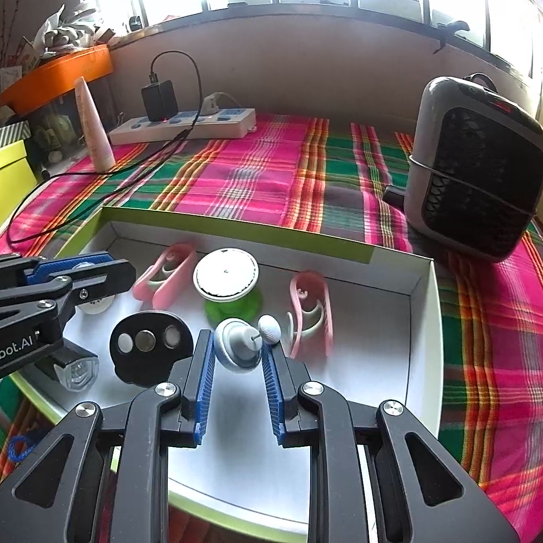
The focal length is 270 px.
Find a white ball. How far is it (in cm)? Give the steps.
Position in the image: (269, 329)
Endpoints: (262, 315), (276, 343)
Apparent size = sqrt((276 - 262)^2 + (343 - 315)^2) = 31 px
Real size: about 1.3 cm
Depth = focal length * real size / apparent size = 270 * 1.3 / 31 = 11.3 cm
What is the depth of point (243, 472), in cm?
9.9
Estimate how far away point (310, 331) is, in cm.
12.9
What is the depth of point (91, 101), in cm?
25.8
